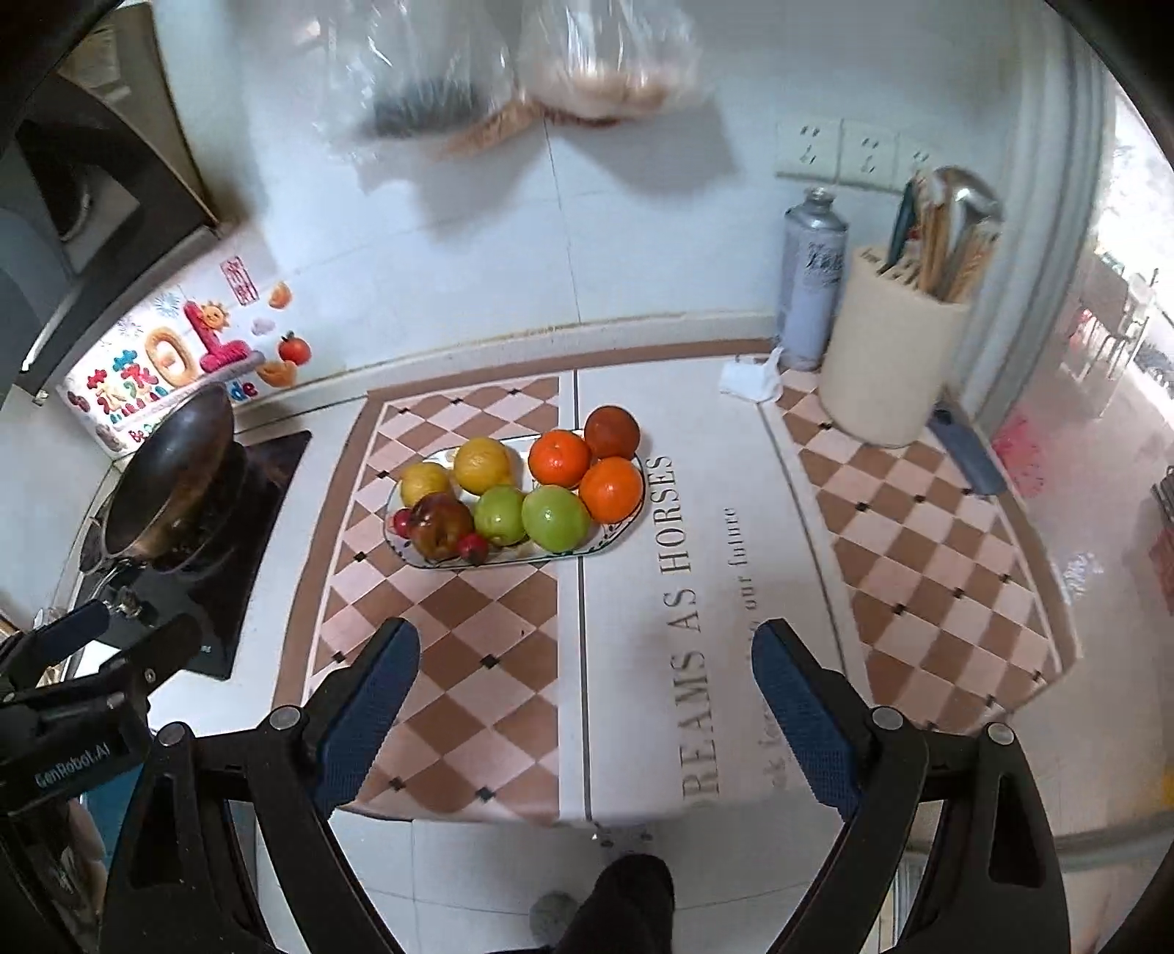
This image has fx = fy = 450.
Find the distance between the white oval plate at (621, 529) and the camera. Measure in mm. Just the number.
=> 413
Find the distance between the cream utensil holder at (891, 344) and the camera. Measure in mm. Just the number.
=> 363
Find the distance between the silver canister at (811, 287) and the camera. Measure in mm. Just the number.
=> 457
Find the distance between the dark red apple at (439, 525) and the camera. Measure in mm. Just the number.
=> 402
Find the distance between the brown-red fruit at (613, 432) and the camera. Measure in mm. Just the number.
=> 426
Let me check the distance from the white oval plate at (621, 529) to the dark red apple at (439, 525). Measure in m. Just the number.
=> 0.167
